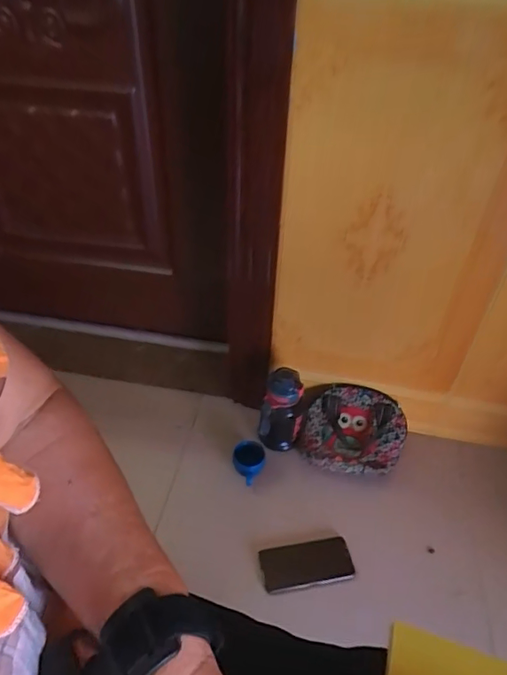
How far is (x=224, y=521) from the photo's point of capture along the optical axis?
3.053 feet

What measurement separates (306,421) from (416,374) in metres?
0.24

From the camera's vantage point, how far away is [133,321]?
1.30m

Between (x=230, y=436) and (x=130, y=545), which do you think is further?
(x=230, y=436)

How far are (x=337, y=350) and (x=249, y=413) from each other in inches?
10.36

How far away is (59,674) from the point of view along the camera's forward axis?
248 mm

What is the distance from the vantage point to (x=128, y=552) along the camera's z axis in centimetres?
26.3

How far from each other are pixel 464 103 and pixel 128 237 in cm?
73.1

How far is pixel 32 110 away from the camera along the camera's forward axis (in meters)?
1.02

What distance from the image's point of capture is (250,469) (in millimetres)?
981

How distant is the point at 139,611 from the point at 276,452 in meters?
0.83

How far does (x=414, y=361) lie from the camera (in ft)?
3.18

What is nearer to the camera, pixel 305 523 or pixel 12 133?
pixel 305 523

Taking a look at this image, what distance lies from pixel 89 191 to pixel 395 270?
69.2 centimetres

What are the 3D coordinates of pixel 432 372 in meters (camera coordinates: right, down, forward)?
(0.356, 0.070, 0.987)

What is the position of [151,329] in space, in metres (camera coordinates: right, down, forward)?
(-0.276, -0.020, 1.336)

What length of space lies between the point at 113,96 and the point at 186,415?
0.68m

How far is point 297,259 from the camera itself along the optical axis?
933 millimetres

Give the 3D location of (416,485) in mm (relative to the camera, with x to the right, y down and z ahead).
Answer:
(329, 300, 1001)

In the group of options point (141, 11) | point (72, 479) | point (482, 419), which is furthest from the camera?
point (482, 419)

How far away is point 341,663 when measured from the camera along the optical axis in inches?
16.42

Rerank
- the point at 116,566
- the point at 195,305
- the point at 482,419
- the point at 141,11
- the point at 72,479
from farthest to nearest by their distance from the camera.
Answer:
the point at 195,305 > the point at 482,419 > the point at 141,11 > the point at 72,479 > the point at 116,566
